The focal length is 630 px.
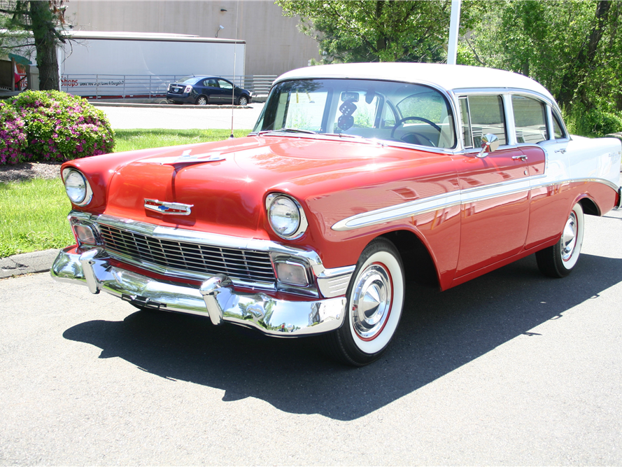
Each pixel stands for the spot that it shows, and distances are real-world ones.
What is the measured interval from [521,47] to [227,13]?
84.1 feet

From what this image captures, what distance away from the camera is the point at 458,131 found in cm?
418

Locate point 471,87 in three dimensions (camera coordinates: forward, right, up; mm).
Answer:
(4349, 1105, 1009)

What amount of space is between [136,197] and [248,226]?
818 mm

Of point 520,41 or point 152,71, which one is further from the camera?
point 152,71

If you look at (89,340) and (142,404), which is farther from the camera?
(89,340)

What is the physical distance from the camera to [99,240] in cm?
396

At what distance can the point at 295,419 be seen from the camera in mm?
3065

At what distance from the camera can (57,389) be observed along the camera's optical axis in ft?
10.8

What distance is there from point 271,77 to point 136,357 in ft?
111

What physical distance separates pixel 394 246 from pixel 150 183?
1458 millimetres

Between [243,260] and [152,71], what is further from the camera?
[152,71]

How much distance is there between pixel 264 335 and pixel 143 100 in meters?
23.8

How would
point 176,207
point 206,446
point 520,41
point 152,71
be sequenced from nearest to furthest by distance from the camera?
point 206,446 < point 176,207 < point 520,41 < point 152,71

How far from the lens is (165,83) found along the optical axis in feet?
89.7

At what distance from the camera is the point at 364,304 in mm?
3564

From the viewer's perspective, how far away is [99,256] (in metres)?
3.83

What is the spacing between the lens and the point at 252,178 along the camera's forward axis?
341 centimetres

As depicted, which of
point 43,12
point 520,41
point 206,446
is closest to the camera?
point 206,446

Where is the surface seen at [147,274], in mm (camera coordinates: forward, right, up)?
(3657, -941, -234)

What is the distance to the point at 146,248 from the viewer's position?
3646 mm

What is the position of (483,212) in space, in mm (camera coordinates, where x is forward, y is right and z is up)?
(4196, 1146, 140)

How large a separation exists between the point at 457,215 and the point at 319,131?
3.75ft
